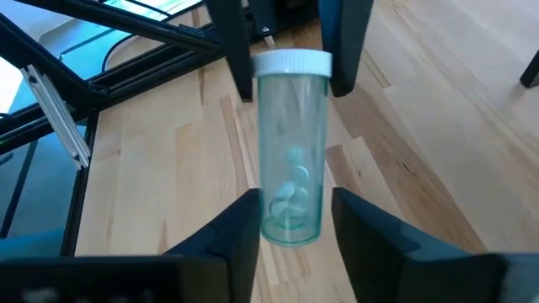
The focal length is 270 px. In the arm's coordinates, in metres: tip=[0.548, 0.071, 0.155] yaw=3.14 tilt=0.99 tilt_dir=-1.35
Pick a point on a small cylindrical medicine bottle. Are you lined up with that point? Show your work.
Small cylindrical medicine bottle: at (291, 151)
Going straight down, the gripper lands at: (300, 198)
Gap right in the picture ≈ 0.003 m
Gap up in the picture ≈ 0.005 m
Picture right, in the arm's axes = (cos(yaw), sin(yaw)) = (cos(3.14), sin(3.14)) = (-1.000, 0.002)
Picture up, in the arm's axes = (-sin(yaw), cos(yaw)) = (-0.002, -1.000)
Move = gap right × picture right + gap up × picture up = 0.003 × (-1.000, 0.002) + 0.005 × (-0.002, -1.000) = (-0.003, -0.005) m
Target = tip + move = (0.548, 0.071) + (-0.003, -0.005) = (0.545, 0.066) m
Distance to move = √((-0.003)² + (-0.005)²) = 0.006 m
Lined up (within 0.02 m)? 0.006 < 0.02, so yes
